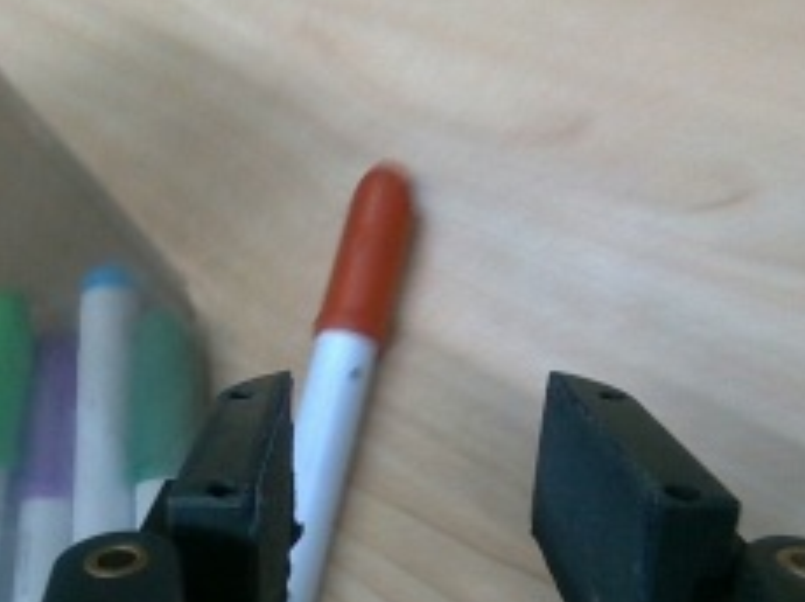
Would the red cap at x=383, y=215 go between two walls 0.2 inches apart? (yes/no)

no

How far into the scene is the red cap at x=383, y=215, counting from the camera? Report lengths in inches.

about 7 inches

